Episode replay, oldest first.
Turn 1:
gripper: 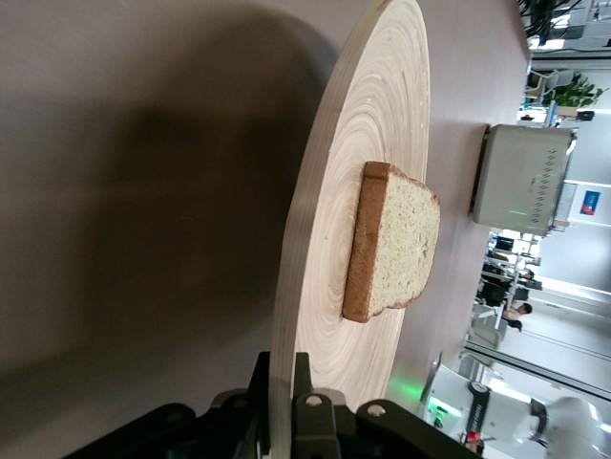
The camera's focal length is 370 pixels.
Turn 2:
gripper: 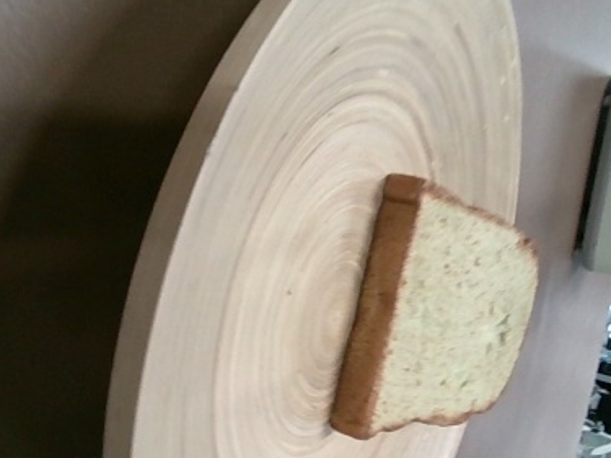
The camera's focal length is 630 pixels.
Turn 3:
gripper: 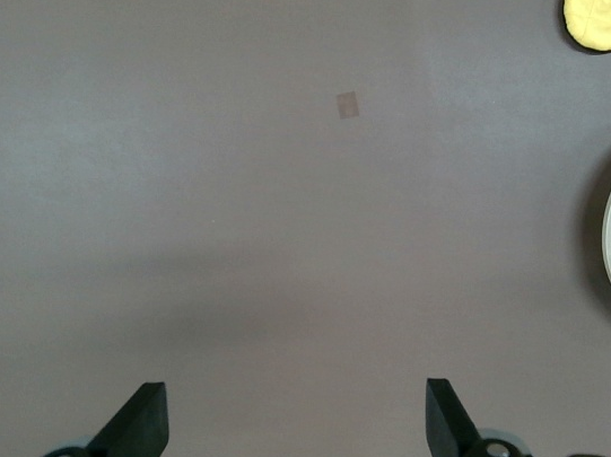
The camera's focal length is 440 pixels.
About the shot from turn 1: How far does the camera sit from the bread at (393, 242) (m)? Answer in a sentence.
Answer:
It's 0.258 m away.
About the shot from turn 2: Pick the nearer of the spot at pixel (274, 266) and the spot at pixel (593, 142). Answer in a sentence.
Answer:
The nearer one is the spot at pixel (274, 266).
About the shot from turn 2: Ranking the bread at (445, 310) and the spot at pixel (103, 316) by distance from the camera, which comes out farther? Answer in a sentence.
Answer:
The bread at (445, 310) is the more distant one.
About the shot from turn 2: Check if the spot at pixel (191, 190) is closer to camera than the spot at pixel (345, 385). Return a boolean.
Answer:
True
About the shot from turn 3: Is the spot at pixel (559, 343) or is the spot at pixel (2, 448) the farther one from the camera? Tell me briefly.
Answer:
The spot at pixel (2, 448).
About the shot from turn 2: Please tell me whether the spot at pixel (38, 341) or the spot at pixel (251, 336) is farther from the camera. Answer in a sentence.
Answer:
The spot at pixel (251, 336) lies farther out.
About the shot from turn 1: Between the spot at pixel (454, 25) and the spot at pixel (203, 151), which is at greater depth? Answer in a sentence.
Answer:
The spot at pixel (454, 25) lies farther out.
